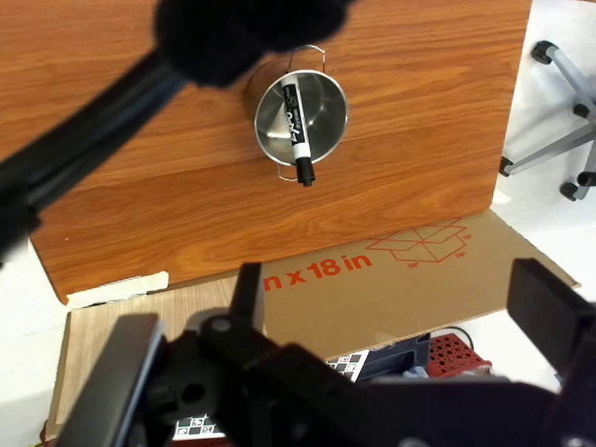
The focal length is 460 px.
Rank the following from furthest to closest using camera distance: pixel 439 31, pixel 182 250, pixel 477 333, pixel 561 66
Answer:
pixel 477 333
pixel 561 66
pixel 182 250
pixel 439 31

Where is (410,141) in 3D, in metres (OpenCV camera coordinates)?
(0.142, -0.104, 0.574)

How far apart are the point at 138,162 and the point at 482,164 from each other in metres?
0.45

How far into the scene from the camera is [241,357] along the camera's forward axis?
3.94 inches

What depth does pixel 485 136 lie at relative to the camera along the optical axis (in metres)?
0.60

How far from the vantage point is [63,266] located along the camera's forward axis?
1.756 ft

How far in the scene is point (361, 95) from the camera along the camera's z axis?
0.52 metres

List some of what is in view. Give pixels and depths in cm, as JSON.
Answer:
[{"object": "marker", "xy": [295, 118], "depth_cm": 46.9}]

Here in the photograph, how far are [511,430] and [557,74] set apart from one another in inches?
66.51

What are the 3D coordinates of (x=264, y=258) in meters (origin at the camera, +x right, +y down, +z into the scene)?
(-0.044, 0.047, 0.611)

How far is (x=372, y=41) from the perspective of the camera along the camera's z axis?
0.49 metres

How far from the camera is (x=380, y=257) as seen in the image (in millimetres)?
628

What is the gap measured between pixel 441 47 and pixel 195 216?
0.35 metres

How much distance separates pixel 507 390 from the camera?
9.0cm

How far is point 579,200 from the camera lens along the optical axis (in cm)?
181.8

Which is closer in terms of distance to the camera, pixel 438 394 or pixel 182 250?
pixel 438 394

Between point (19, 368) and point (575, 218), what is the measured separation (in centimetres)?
220.2

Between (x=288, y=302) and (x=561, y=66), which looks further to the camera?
(x=561, y=66)
